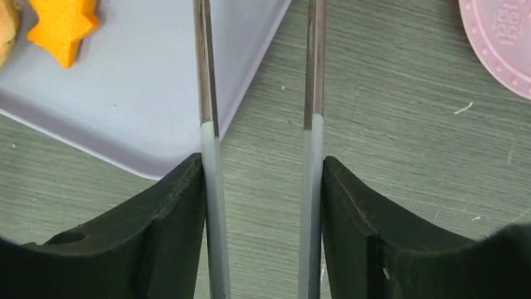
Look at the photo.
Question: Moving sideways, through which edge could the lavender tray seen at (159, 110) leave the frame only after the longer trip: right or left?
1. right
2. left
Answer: 1

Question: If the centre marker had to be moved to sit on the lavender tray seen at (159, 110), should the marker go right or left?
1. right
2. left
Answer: 2

